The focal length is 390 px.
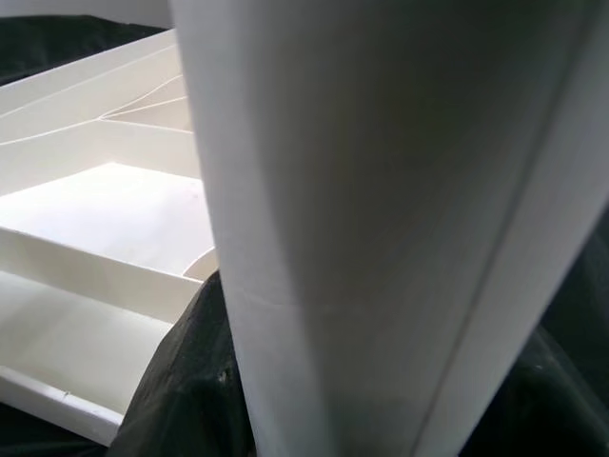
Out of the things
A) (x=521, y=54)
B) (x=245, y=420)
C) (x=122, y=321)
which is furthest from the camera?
(x=122, y=321)

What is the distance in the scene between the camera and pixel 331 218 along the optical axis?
50mm

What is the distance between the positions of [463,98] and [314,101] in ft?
0.055

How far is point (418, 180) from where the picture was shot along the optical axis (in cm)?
4.6

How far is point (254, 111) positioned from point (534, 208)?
0.039 m

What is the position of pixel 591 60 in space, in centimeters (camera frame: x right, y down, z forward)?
(3.2, -1.8, 4.3)

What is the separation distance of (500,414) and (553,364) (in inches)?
0.46

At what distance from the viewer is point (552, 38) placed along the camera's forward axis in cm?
4.0

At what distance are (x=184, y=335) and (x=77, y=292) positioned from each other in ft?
0.572

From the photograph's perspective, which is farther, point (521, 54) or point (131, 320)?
point (131, 320)

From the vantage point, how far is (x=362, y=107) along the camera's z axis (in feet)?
0.143

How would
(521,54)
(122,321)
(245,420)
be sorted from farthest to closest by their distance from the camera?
(122,321), (245,420), (521,54)

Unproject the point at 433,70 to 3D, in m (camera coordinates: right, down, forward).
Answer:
(0.014, -0.016, 0.041)

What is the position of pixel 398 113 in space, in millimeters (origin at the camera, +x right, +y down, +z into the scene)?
(11, -12, 43)

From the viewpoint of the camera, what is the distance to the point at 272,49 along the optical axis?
0.146 feet

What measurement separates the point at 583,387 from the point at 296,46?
0.065 metres

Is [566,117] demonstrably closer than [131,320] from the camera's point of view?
Yes

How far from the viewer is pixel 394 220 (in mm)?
49

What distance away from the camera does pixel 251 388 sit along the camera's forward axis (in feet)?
0.200

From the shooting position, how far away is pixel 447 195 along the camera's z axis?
47 mm

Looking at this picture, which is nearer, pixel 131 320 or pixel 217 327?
pixel 217 327

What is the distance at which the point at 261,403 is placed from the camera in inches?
2.39

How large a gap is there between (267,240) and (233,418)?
2.8 centimetres
